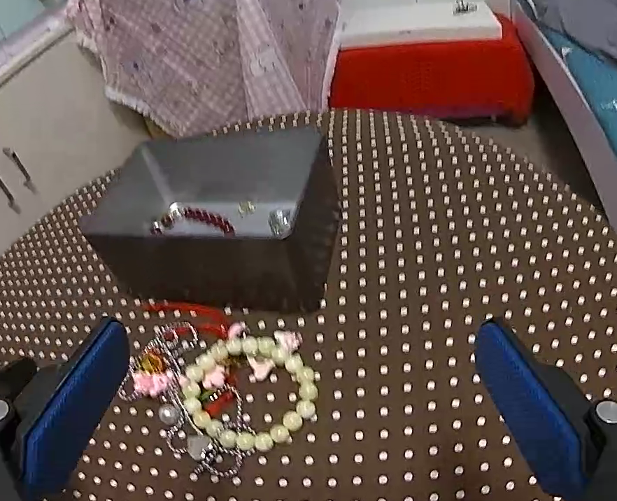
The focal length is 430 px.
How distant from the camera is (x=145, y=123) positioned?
3.995 ft

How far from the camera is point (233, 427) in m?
0.211

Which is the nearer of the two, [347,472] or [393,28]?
[347,472]

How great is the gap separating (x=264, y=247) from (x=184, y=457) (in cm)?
12.2

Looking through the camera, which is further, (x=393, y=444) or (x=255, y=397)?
(x=255, y=397)

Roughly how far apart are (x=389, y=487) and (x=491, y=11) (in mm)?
1545

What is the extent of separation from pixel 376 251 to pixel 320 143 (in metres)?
0.077

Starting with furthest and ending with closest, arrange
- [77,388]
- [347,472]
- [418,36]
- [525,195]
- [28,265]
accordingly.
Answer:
[418,36] → [28,265] → [525,195] → [347,472] → [77,388]

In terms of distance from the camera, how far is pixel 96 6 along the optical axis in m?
0.880

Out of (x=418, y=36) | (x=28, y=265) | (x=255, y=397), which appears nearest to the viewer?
(x=255, y=397)

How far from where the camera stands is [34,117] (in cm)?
81.0

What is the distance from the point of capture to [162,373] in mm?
234

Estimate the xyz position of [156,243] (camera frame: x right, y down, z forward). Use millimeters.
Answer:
(-84, -3, 230)

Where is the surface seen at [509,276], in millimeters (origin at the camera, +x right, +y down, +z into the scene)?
(119, 18, 238)

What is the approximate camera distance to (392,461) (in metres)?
0.186

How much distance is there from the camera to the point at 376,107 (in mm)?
1420

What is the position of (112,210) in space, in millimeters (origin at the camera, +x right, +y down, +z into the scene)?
(-133, -24, 272)

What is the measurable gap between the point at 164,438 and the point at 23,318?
6.99 inches

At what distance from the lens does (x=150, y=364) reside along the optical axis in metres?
0.235

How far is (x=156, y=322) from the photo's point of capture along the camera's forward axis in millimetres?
271

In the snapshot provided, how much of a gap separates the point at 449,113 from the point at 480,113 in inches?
4.51

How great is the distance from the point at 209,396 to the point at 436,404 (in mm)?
120

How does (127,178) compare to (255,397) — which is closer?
(255,397)
